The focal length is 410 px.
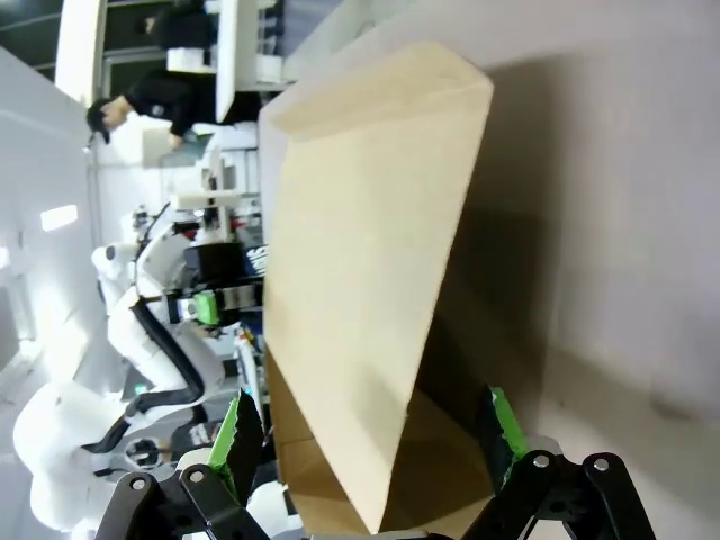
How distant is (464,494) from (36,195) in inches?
163.20

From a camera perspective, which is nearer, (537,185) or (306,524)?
(537,185)

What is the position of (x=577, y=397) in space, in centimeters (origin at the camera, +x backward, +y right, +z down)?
(-15.2, 9.2, 5.0)

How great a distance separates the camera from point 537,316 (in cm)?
17.3

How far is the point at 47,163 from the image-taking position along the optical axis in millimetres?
3119

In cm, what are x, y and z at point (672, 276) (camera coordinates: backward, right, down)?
(-10.8, 10.3, -0.1)

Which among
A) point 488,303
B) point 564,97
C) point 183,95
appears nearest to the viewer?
point 564,97

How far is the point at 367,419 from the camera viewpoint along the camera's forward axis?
0.162 m

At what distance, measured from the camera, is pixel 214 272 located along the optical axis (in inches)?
16.02

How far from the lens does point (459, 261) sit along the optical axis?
225mm

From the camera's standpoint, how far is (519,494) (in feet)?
0.275

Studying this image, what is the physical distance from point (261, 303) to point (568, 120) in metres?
0.330

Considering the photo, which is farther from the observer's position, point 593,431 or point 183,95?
point 183,95

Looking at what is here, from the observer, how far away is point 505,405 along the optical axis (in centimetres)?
11.9

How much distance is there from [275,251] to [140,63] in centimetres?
634.2

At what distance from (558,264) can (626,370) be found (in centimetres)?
5.2

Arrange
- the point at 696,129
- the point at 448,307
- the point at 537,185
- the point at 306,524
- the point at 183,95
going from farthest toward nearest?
1. the point at 183,95
2. the point at 306,524
3. the point at 448,307
4. the point at 537,185
5. the point at 696,129

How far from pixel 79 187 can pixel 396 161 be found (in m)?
5.402

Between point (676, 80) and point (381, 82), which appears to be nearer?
point (676, 80)

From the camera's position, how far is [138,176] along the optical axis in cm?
516.6

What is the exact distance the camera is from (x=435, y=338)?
0.258 metres

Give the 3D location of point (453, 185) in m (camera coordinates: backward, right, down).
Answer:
(-0.126, 0.030, -0.030)
